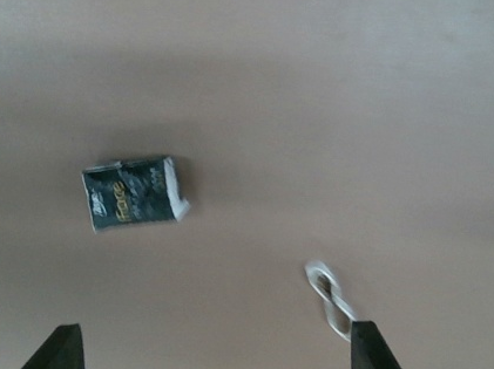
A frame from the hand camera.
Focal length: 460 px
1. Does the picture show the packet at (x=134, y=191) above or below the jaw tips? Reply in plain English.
The packet at (x=134, y=191) appears above the jaw tips in the picture.
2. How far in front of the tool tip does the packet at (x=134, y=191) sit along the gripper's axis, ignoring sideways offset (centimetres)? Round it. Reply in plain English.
Moving straight along its axis, the tool tip reaches the level of the packet at (x=134, y=191) after 21 cm.
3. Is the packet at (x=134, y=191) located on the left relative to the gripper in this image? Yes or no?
yes
